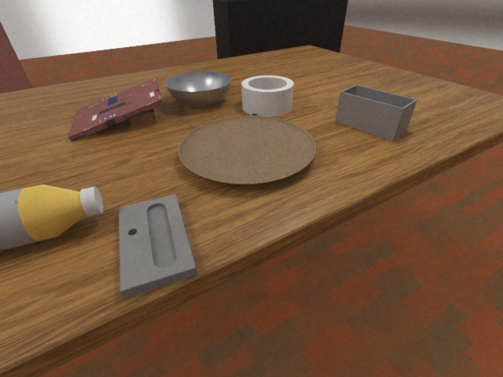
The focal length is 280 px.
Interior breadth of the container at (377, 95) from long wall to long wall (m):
0.048m
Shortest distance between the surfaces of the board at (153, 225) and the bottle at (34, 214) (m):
0.016m
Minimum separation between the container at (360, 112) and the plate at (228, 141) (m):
0.092m
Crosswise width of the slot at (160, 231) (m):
0.021m
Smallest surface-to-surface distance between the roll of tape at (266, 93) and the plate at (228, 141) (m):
0.034m
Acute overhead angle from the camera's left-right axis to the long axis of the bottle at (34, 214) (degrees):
21°
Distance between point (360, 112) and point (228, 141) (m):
0.229m
